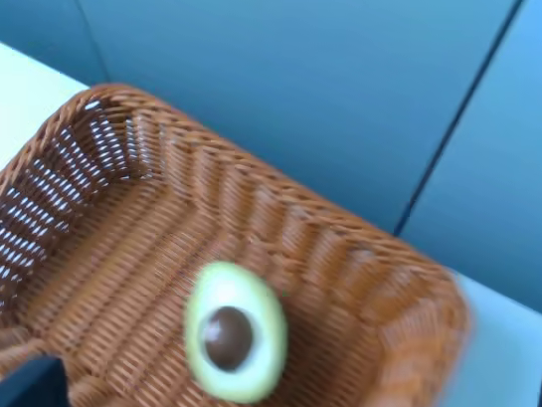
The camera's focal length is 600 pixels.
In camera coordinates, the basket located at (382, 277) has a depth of 39 cm.
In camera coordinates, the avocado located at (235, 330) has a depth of 36 cm.
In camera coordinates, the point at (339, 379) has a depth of 41 cm.
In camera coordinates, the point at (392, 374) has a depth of 39 cm.
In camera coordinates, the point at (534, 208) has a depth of 53 cm.
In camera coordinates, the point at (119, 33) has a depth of 63 cm.
